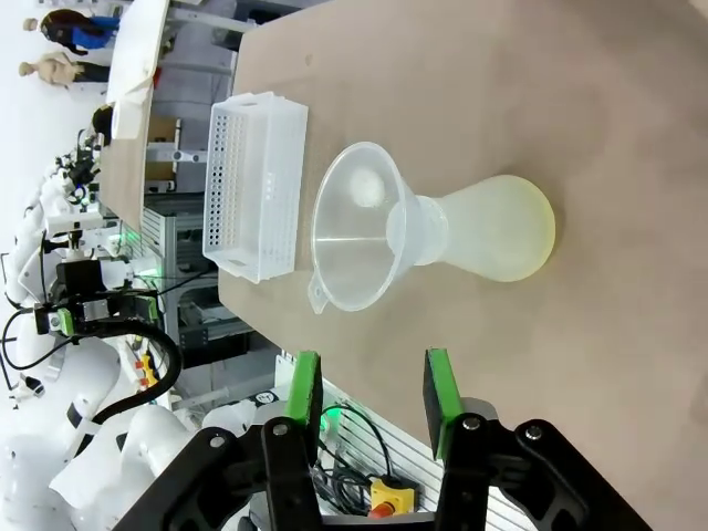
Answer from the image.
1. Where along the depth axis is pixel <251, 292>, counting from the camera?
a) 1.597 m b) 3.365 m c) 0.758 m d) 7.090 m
c)
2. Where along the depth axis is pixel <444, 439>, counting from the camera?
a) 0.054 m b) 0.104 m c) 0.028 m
b)
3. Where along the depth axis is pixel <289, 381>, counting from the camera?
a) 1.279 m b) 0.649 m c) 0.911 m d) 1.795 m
c)
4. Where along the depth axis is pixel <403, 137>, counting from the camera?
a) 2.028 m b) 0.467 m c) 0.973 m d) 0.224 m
b)
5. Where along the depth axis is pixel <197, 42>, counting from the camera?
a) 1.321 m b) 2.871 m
b)
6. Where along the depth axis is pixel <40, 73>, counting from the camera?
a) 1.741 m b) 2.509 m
b)
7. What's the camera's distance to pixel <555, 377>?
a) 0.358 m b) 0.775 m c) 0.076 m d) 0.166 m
a)
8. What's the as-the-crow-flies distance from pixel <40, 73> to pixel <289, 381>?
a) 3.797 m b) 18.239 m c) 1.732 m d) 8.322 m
a)
